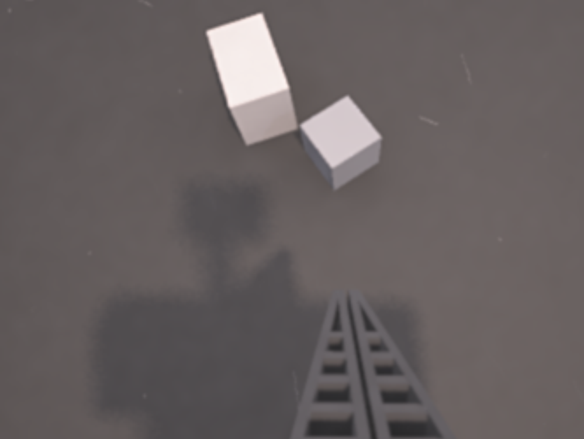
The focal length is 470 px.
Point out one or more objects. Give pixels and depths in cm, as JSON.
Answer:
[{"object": "cube", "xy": [341, 143], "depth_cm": 25.0}, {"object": "block", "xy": [253, 79], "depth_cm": 25.3}]

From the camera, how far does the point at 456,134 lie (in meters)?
0.277

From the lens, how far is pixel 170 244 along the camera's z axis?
278mm

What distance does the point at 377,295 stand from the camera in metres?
0.254

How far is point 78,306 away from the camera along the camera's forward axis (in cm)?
27.4

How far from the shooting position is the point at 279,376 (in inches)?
9.77

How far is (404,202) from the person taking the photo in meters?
0.268

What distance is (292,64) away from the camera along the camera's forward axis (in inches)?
12.08
